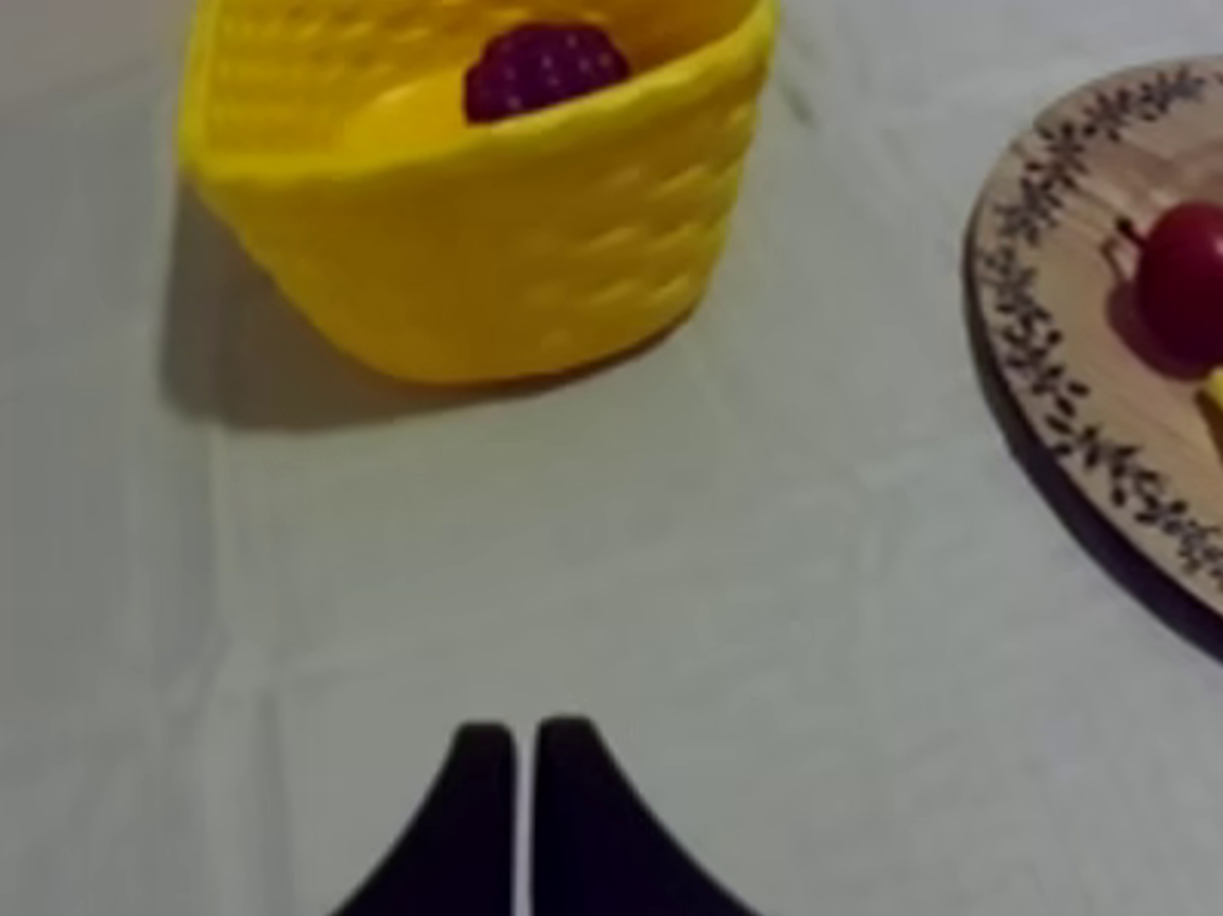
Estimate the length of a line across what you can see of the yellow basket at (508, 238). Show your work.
Real size ≈ 17.3 cm
Opposite edges: (179, 159), (742, 159)
Size in the image = 742 - 179 = 563 px
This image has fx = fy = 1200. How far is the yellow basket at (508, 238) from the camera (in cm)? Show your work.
Distance = focal length × real size / size in the image = 1200 × 17.3 / 563 = 36.9 cm
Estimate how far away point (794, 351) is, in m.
0.40
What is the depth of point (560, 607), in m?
0.35
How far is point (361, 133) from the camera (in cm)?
51.0
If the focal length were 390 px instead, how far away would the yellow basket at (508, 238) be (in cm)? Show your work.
Distance = focal length × real size / size in the image = 390 × 17.3 / 563 = 12.0 cm
